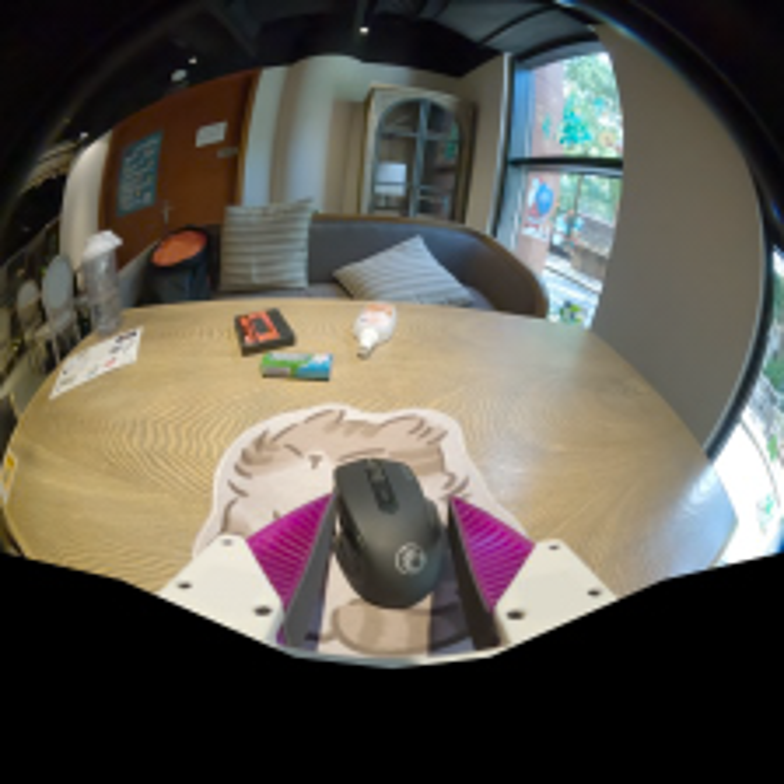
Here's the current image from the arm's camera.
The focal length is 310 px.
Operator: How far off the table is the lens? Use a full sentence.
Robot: The camera is 20 cm above the table.
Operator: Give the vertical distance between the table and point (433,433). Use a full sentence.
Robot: Measured up from the table, point (433,433) is at 0 cm.
